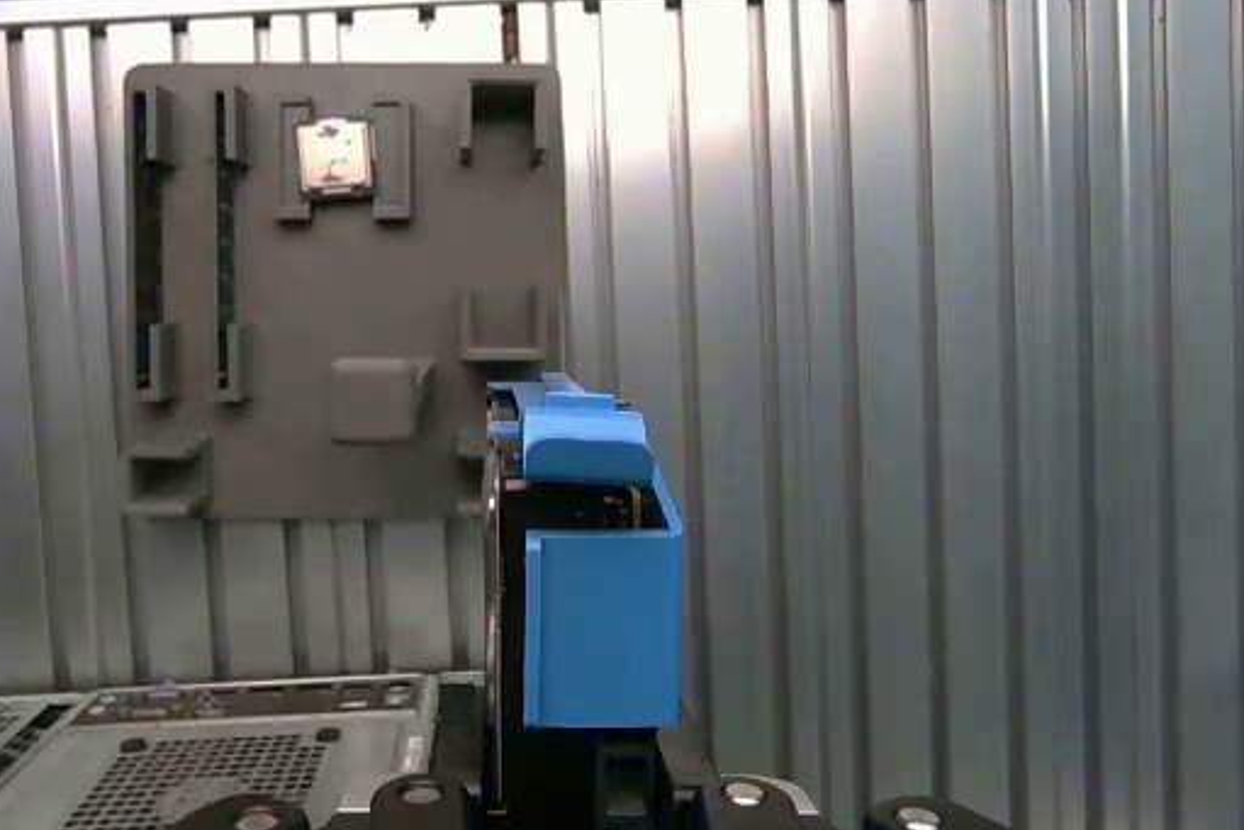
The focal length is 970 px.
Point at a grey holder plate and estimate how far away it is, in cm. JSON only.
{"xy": [339, 307], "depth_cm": 46.2}
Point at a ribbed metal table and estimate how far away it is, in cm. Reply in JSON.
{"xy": [897, 371], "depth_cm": 47.5}
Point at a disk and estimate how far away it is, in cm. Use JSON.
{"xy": [597, 599], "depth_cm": 11.4}
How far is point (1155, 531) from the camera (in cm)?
48.1
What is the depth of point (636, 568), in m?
0.114
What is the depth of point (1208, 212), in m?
0.475
